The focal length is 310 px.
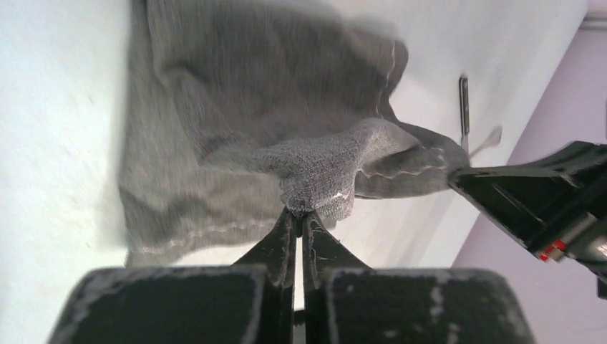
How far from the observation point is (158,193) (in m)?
0.246

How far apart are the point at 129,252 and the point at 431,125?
422 millimetres

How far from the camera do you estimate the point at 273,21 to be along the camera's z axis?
249mm

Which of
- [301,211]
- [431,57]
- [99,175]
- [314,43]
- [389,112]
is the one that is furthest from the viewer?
[431,57]

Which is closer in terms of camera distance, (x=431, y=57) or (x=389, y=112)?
(x=389, y=112)

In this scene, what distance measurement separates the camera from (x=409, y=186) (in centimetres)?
24.7

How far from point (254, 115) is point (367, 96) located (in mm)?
140

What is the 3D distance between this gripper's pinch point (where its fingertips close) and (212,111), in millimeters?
132

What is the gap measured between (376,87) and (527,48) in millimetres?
419

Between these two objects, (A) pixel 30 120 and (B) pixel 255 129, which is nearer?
(A) pixel 30 120

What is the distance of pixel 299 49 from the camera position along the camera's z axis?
27.2 cm

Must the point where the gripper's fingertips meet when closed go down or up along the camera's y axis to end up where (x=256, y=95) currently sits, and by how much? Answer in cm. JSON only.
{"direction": "up", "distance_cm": 8.4}

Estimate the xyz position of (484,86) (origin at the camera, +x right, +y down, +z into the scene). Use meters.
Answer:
(0.304, -0.148, 0.517)

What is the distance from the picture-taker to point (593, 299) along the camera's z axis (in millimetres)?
622

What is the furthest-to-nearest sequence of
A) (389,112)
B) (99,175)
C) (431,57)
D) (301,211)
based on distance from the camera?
(431,57) → (389,112) → (99,175) → (301,211)

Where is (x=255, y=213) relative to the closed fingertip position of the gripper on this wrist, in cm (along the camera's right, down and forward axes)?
(-4.9, 2.4, 16.9)

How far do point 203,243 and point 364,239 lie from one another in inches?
10.48

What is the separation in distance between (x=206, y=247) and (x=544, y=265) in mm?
755

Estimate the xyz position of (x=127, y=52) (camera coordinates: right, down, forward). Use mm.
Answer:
(-116, -79, 200)

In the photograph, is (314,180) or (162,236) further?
(162,236)

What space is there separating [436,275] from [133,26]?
0.231 m

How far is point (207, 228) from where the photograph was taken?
0.287 m

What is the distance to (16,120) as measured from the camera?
18.0 cm

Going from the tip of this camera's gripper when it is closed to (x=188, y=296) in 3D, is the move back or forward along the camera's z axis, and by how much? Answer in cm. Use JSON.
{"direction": "back", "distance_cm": 11.8}

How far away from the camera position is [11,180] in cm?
19.0

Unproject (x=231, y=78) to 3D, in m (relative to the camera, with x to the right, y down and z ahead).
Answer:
(-0.058, -0.075, 0.244)

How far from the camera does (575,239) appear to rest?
0.761ft
